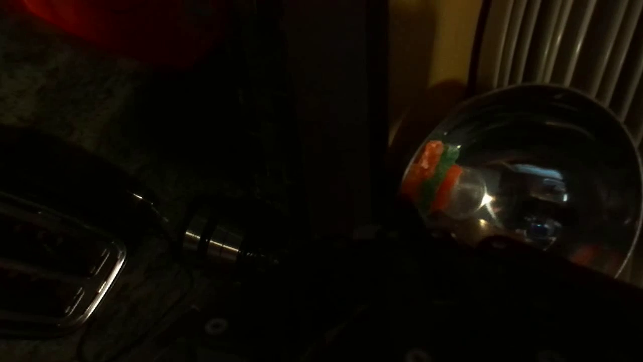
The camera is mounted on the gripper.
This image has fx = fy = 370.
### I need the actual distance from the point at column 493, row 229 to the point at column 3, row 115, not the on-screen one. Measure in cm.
58.0 cm.

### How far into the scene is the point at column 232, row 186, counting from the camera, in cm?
81.7 cm.

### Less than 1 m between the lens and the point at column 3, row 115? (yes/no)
Yes.

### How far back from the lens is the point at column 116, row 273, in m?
0.445 m.

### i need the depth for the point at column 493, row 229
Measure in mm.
214 mm.

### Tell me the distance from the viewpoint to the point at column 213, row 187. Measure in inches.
30.5 in.

